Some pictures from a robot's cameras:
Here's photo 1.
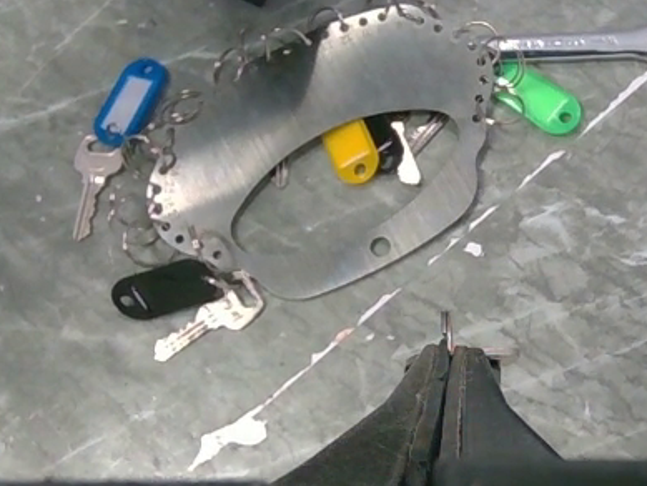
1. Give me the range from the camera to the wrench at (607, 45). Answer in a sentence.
The range from the camera to the wrench at (607, 45) is 33.4 cm.
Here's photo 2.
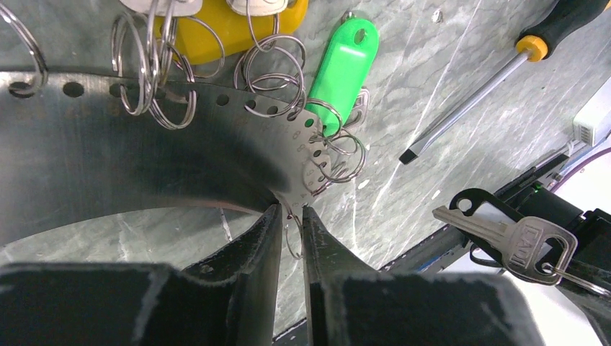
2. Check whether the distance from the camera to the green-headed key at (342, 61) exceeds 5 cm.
yes
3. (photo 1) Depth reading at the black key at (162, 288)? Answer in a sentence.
In camera coordinates, the black key at (162, 288) has a depth of 33.9 cm.
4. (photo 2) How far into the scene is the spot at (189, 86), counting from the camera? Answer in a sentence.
The spot at (189, 86) lies at roughly 9.3 cm from the camera.
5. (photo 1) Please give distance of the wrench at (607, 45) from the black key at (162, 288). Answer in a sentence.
The direct distance between the wrench at (607, 45) and the black key at (162, 288) works out to 23.6 cm.
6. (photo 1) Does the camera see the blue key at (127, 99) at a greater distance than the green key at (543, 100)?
yes
